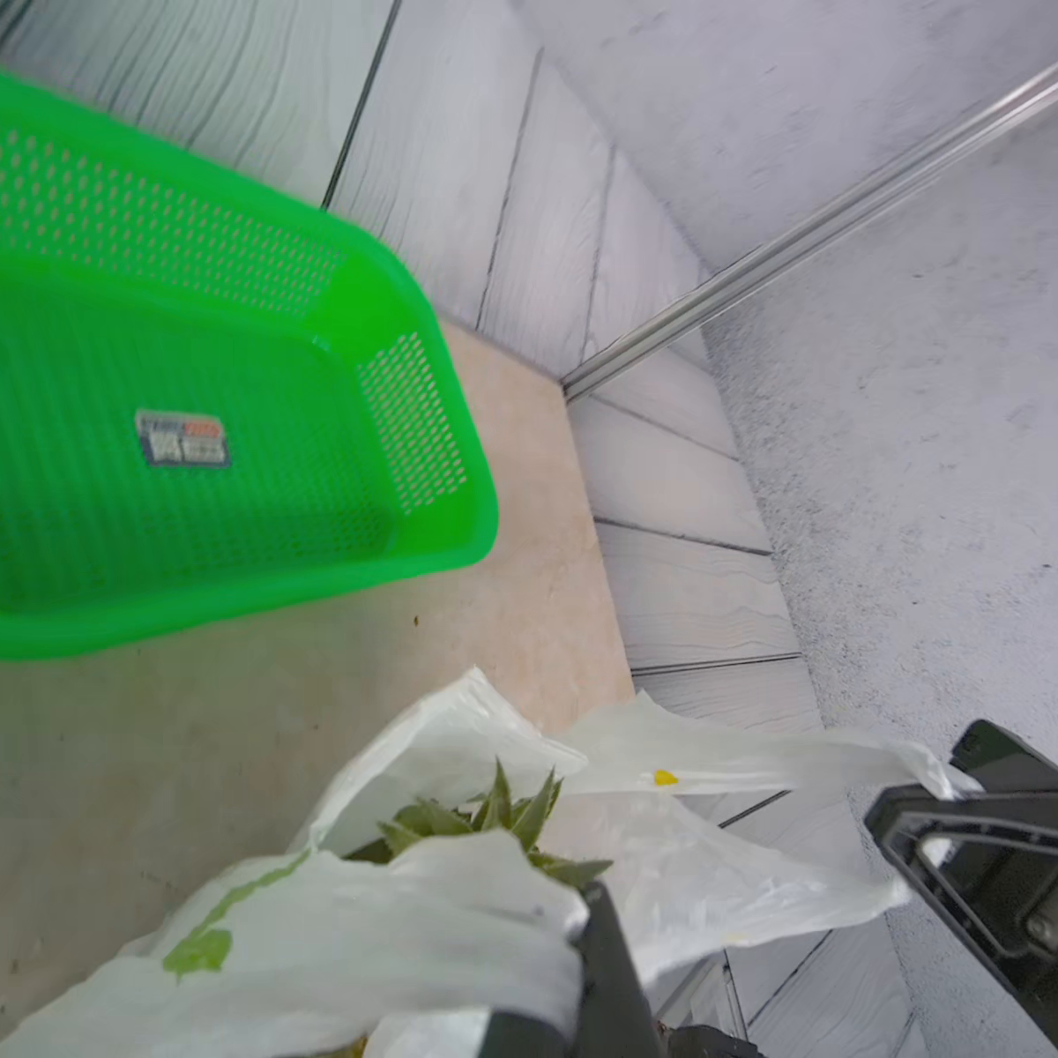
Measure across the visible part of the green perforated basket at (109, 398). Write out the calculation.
Real span ≈ 25.6 cm
Opposite edges: (38, 90), (162, 631)
Span in the image = √((162 - 38)² + (631 - 90)²) = 555 px
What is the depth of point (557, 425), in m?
0.831
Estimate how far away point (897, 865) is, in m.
0.195
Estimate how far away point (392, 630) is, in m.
0.487
